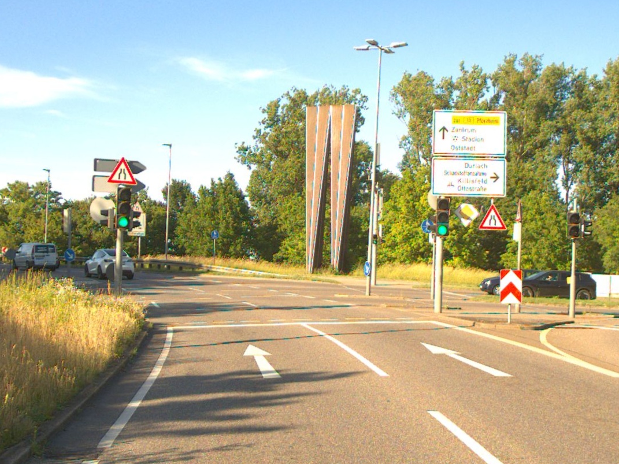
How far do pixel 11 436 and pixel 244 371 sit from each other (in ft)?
20.6

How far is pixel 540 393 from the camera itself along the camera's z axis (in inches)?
444

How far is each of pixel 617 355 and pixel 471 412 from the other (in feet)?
24.2

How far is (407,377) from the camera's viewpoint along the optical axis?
12.6 m

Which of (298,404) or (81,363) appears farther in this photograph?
(81,363)

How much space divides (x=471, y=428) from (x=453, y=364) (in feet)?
17.8

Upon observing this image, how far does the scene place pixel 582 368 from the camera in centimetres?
1391

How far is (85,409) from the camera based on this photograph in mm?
9734

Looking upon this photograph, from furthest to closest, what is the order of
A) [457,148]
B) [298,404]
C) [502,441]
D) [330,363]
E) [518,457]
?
[457,148], [330,363], [298,404], [502,441], [518,457]

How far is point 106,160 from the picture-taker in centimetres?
2645

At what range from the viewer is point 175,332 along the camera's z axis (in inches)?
809

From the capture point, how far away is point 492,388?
458 inches

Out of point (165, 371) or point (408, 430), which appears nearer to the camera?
point (408, 430)

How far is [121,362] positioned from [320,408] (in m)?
4.93

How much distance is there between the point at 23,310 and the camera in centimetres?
1361

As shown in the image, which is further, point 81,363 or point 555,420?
point 81,363

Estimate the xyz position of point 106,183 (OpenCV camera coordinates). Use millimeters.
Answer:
(-5749, -1306, 26475)

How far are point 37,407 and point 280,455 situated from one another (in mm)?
2583

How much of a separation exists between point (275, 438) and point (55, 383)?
2856 millimetres

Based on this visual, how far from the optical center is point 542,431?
8.74m

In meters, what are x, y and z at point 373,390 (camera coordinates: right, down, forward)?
(0.78, 1.83, 11.26)

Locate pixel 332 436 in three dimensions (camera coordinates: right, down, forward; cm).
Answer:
(21, 176, 838)

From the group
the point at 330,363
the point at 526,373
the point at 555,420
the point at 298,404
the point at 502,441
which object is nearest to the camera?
the point at 502,441
